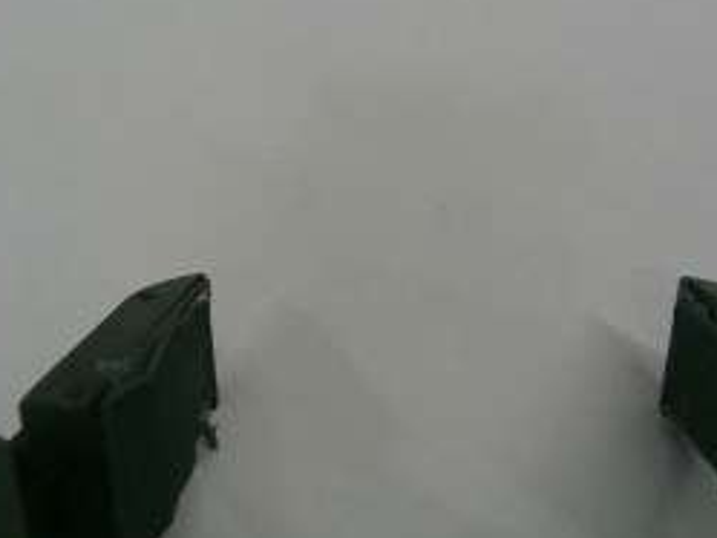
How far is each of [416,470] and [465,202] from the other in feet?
0.174

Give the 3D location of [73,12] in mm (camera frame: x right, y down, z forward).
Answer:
(-68, -62, 154)

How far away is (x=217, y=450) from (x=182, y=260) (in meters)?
0.037

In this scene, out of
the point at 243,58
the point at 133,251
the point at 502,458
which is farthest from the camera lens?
the point at 243,58

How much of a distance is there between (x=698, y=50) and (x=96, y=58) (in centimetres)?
14.0

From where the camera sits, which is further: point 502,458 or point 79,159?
point 79,159

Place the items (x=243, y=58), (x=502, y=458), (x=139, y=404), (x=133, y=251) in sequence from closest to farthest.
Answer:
1. (x=139, y=404)
2. (x=502, y=458)
3. (x=133, y=251)
4. (x=243, y=58)

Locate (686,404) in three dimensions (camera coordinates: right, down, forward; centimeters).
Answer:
(4.5, 1.9, 8.4)

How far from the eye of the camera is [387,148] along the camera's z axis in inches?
5.14

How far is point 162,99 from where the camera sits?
0.139m

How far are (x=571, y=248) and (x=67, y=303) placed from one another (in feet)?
0.307

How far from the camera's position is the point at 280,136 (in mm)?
133

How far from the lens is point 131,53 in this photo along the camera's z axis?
0.481 ft

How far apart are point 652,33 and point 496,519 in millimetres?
119

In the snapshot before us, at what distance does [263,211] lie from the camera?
0.406 ft

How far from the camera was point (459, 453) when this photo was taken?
100mm

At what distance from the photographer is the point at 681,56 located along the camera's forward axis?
0.469 ft

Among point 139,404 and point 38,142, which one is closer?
point 139,404

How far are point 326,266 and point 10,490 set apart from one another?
0.070 meters

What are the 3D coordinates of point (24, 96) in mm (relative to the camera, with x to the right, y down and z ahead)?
(-73, -38, 141)

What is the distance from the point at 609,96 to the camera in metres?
0.137

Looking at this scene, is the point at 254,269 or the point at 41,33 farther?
the point at 41,33

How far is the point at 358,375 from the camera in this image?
0.349 feet
